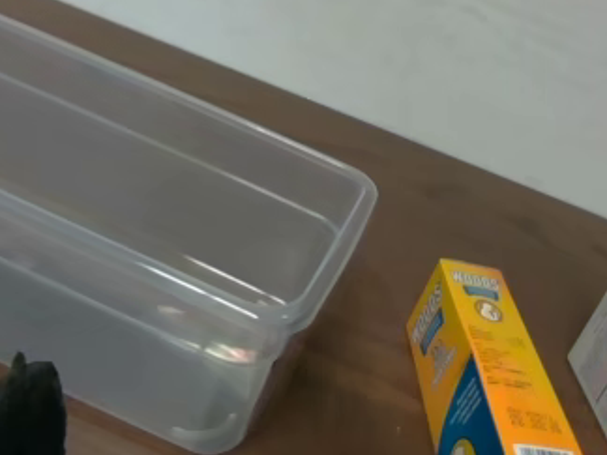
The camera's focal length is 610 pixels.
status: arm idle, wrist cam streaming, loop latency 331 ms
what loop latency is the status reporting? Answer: 331 ms
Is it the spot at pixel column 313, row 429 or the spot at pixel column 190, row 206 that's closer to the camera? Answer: The spot at pixel column 313, row 429.
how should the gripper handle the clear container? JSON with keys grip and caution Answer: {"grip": "pinch the rim or a side wall gently", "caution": "thin-looking plastic may flex, and the clear walls can be hard for depth sensing"}
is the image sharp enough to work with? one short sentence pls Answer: It's a bit soft and low-res, but the main objects are still clear.
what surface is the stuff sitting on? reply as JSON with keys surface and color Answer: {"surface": "flat tabletop", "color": "brown"}
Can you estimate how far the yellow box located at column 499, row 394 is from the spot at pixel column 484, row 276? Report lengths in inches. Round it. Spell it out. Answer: Four inches.
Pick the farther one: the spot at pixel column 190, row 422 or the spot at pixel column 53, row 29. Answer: The spot at pixel column 53, row 29.
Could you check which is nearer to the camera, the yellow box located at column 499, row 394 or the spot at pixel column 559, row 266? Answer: The yellow box located at column 499, row 394.
